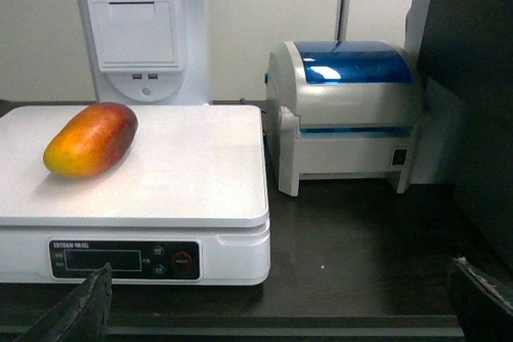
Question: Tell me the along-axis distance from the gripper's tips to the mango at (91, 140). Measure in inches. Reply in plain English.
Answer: To be level with the mango at (91, 140), the gripper must still advance 10.7 in.

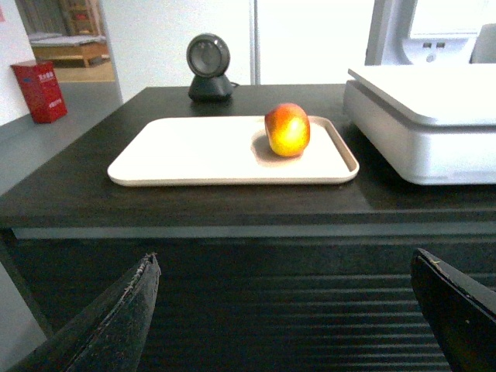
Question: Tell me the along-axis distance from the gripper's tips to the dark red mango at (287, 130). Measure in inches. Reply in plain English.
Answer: To be level with the dark red mango at (287, 130), the gripper must still advance 12.0 in.

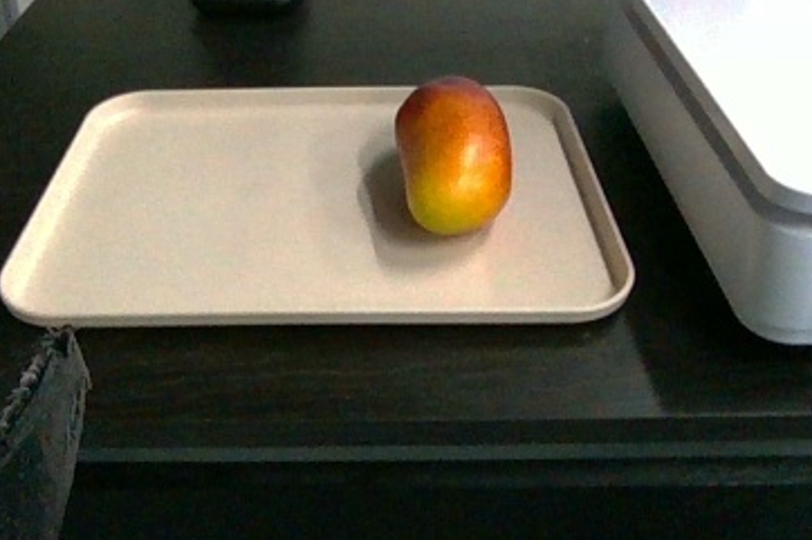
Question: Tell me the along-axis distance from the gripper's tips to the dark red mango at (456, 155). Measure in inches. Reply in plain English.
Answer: To be level with the dark red mango at (456, 155), the gripper must still advance 12.0 in.

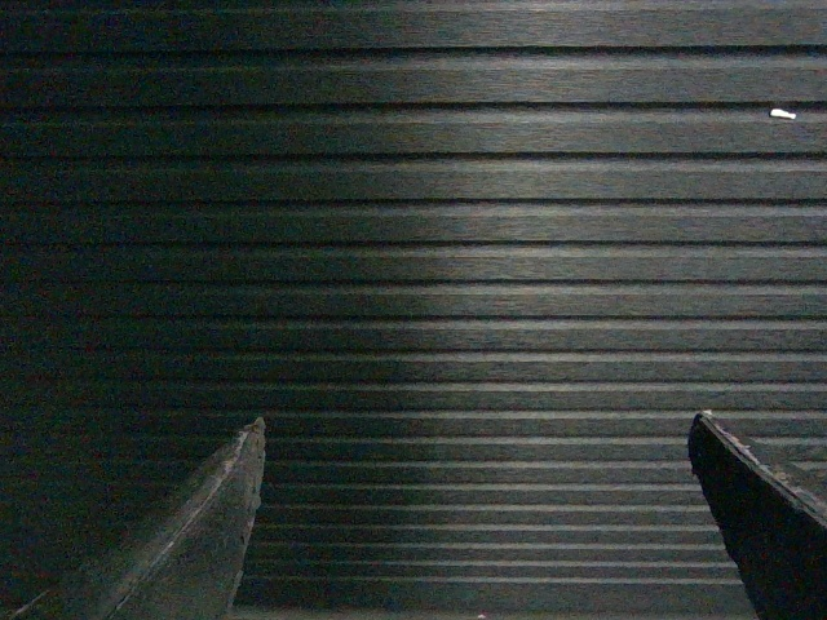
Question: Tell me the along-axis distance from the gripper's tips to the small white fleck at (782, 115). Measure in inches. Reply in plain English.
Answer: To be level with the small white fleck at (782, 115), the gripper must still advance 7.4 in.

